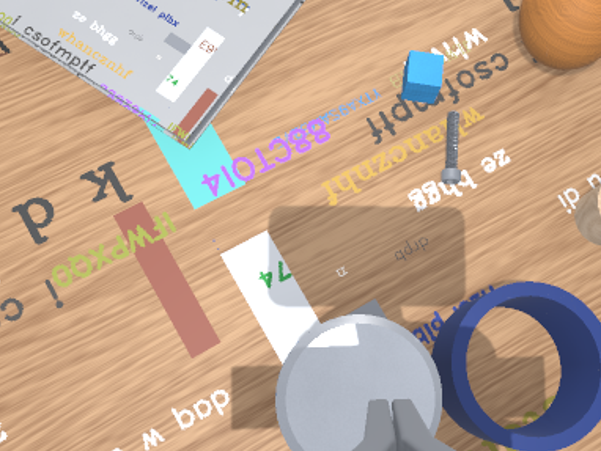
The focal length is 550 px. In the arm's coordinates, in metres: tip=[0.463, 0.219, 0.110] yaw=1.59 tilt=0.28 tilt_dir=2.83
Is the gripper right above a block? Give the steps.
Block: pixel (422, 77)
Where the gripper would land: (365, 415)
Offset right in the image ≈ 0.053 m
Offset up in the image ≈ 0.201 m
Image right, in the arm's axes = (cos(yaw), sin(yaw)) = (cos(1.59), sin(1.59)) = (-0.019, 1.000)
Image up, in the arm's axes = (-sin(yaw), cos(yaw)) = (-1.000, -0.019)
Move = offset right · image right + offset up · image up = 0.053 · (-0.019, 1.000) + 0.201 · (-1.000, -0.019) = (-0.202, 0.049) m
Goal = tip + move = (0.463, 0.219) + (-0.202, 0.049) = (0.261, 0.268) m
Distance to move = √((-0.202)² + 0.049²) = 0.208 m
Lined up (within 0.02 m)? 0.208 ≥ 0.02, so no
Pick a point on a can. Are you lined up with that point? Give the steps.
Can: pixel (345, 384)
Where the gripper would land: (365, 415)
Offset right in the image ≈ -0.007 m
Offset up in the image ≈ 0.012 m
Image right, in the arm's axes = (cos(yaw), sin(yaw)) = (cos(1.59), sin(1.59)) = (-0.019, 1.000)
Image up, in the arm's axes = (-sin(yaw), cos(yaw)) = (-1.000, -0.019)
Move = offset right · image right + offset up · image up = -0.007 · (-0.019, 1.000) + 0.012 · (-1.000, -0.019) = (-0.012, -0.007) m
Goal = tip + move = (0.463, 0.219) + (-0.012, -0.007) = (0.451, 0.212) m
Distance to move = √((-0.012)² + (-0.007)²) = 0.014 m
Lined up (within 0.02 m)? 0.014 < 0.02, so yes
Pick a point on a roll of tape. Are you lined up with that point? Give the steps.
Roll of tape: pixel (576, 366)
Where the gripper would land: (365, 415)
Offset right in the image ≈ 0.139 m
Offset up in the image ≈ 0.018 m
Image right, in the arm's axes = (cos(yaw), sin(yaw)) = (cos(1.59), sin(1.59)) = (-0.019, 1.000)
Image up, in the arm's axes = (-sin(yaw), cos(yaw)) = (-1.000, -0.019)
Move = offset right · image right + offset up · image up = 0.139 · (-0.019, 1.000) + 0.018 · (-1.000, -0.019) = (-0.021, 0.139) m
Goal = tip + move = (0.463, 0.219) + (-0.021, 0.139) = (0.442, 0.358) m
Distance to move = √((-0.021)² + 0.139²) = 0.141 m
Lined up (within 0.02 m)? 0.141 ≥ 0.02, so no
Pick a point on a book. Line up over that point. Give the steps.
Book: pixel (165, 0)
Where the gripper would land: (365, 415)
Offset right in the image ≈ -0.107 m
Offset up in the image ≈ 0.252 m
Image right, in the arm's axes = (cos(yaw), sin(yaw)) = (cos(1.59), sin(1.59)) = (-0.019, 1.000)
Image up, in the arm's axes = (-sin(yaw), cos(yaw)) = (-1.000, -0.019)
Move = offset right · image right + offset up · image up = -0.107 · (-0.019, 1.000) + 0.252 · (-1.000, -0.019) = (-0.250, -0.112) m
Goal = tip + move = (0.463, 0.219) + (-0.250, -0.112) = (0.213, 0.107) m
Distance to move = √((-0.250)² + (-0.112)²) = 0.274 m
Lined up before the move (within 0.02 m)? 0.274 ≥ 0.02, so no
